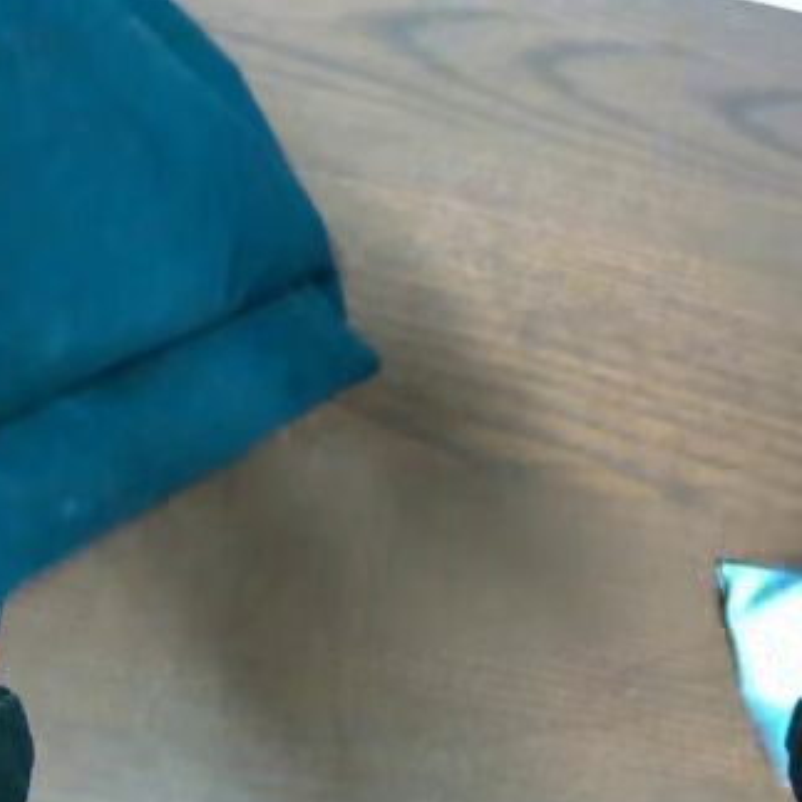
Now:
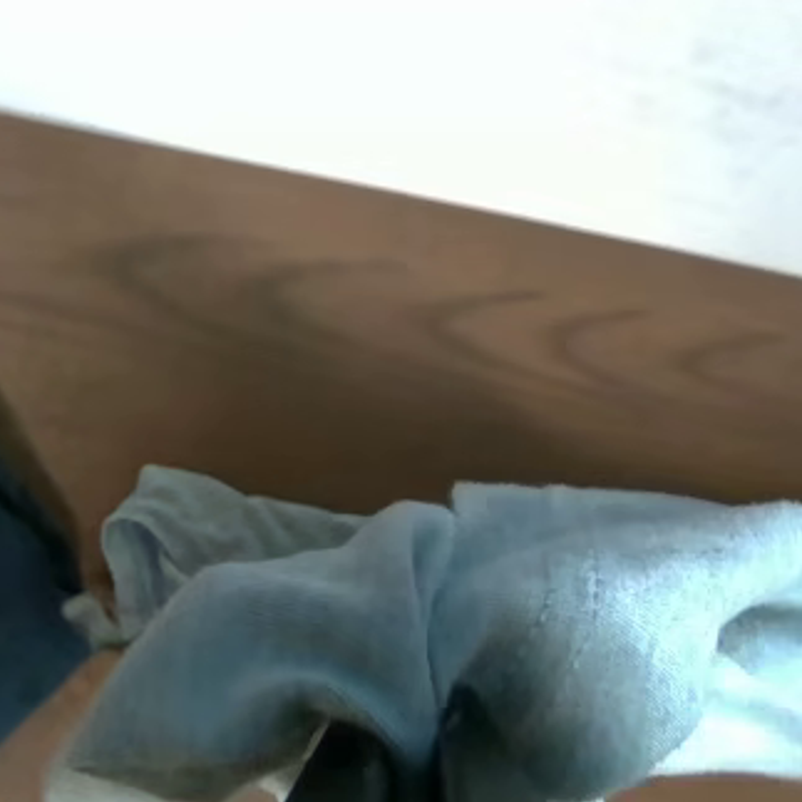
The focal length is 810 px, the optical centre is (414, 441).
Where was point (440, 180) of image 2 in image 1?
out of view
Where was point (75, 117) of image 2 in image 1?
out of view
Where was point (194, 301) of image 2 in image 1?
[471, 67]
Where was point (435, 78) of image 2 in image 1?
out of view
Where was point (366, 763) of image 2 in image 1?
on the gripper
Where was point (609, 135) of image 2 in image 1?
out of view
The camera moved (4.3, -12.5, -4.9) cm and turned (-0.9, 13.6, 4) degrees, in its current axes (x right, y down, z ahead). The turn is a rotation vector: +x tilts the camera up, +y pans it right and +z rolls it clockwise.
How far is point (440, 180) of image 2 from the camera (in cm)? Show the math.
Match in image 1: out of view, so can't triangulate
Depth by eye ≈ 55.6 cm
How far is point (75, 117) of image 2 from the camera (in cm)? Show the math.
Match in image 1: out of view, so can't triangulate
Depth by eye ≈ 49.2 cm
